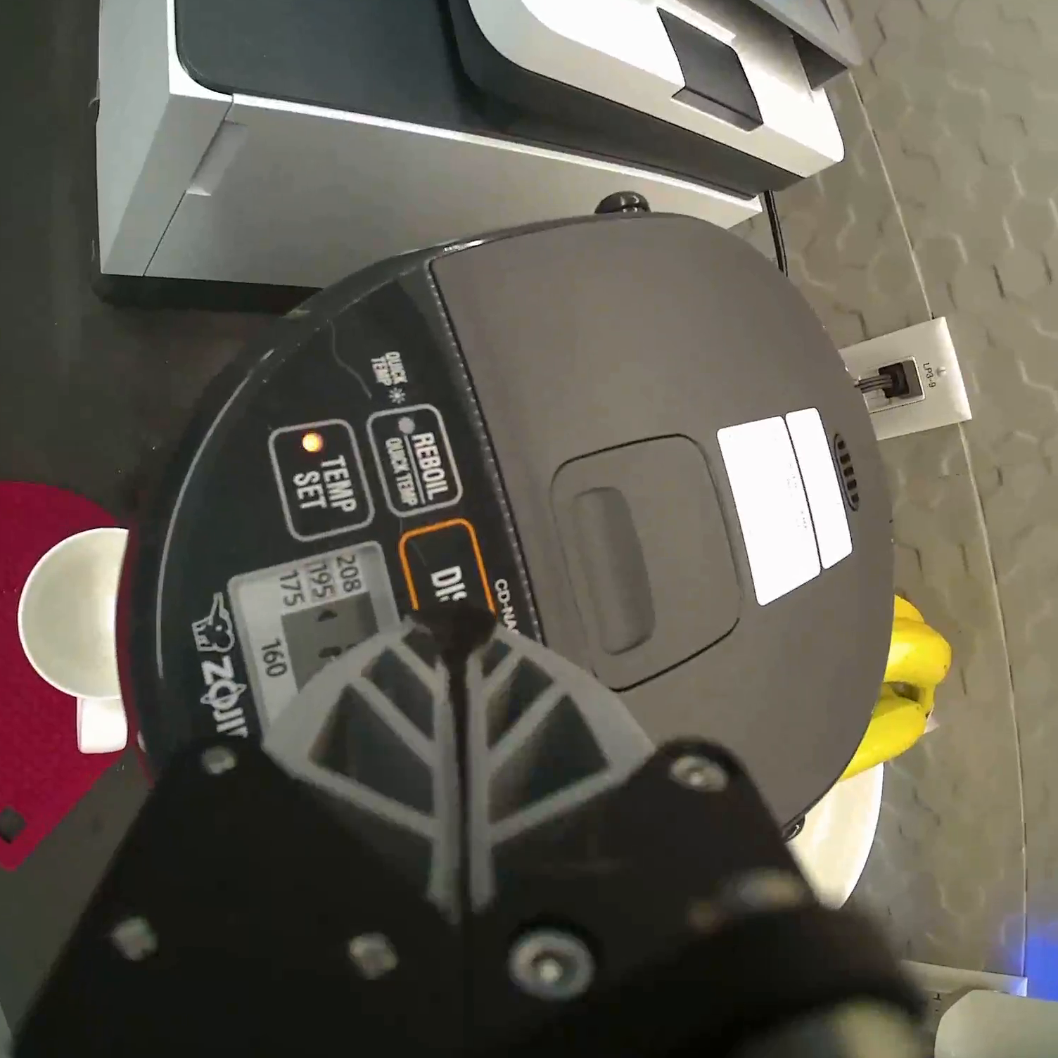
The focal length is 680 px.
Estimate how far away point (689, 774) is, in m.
0.073
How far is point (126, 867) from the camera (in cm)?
6.1
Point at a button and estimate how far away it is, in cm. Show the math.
Location: (442, 582)
Edge pixels: (407, 579), (483, 563)
Apparent size = √((483 - 407)² + (579 - 563)²) = 78 px
Physical size ≈ 1.7 cm
Depth = focal length × physical size / apparent size = 680 × 1.7 / 78 = 14.8 cm
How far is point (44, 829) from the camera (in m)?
0.342
